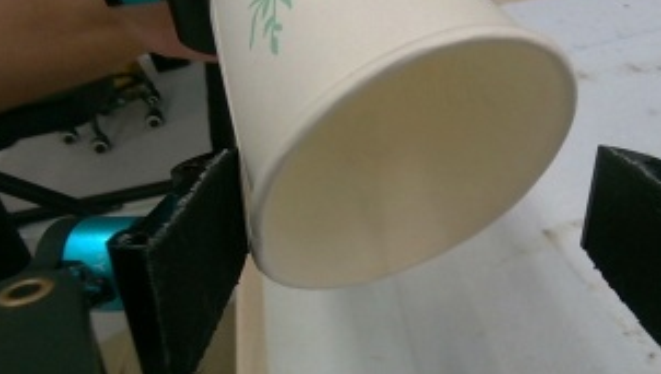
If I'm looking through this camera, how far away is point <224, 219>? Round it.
Approximately 0.10 m.
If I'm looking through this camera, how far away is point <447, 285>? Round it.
Approximately 0.21 m.
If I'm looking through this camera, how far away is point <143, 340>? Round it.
Approximately 0.07 m.
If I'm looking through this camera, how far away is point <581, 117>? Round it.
Approximately 0.30 m.
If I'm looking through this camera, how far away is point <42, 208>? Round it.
Approximately 1.47 m.
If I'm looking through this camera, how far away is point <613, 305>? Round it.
Approximately 0.18 m.
